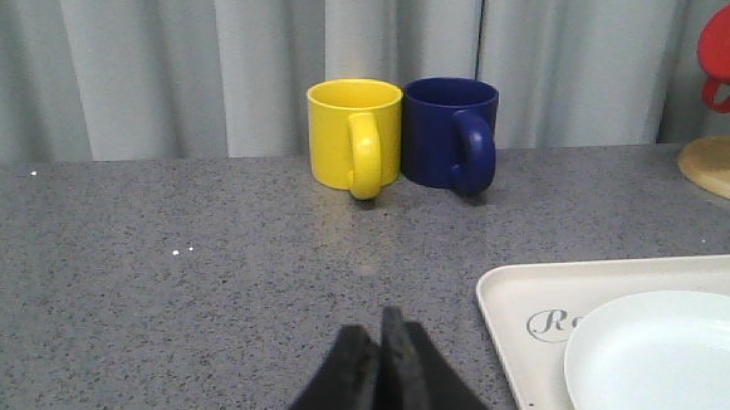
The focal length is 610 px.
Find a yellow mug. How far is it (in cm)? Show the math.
Location: (356, 113)
Edges: (309, 139), (400, 139)
Size in the image = 400 − 309 = 91 px
True size ≈ 8.4 cm
Distance from the camera = focal length × true size ÷ size in the image = 610 × 8.4 ÷ 91 = 56.3 cm
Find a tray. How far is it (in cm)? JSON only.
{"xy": [532, 302], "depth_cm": 42.4}
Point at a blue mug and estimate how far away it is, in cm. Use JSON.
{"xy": [447, 112], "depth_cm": 53.8}
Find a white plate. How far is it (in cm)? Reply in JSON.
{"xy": [671, 371], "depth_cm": 36.4}
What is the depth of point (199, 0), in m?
0.590
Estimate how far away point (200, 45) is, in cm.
61.2
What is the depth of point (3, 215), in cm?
53.7
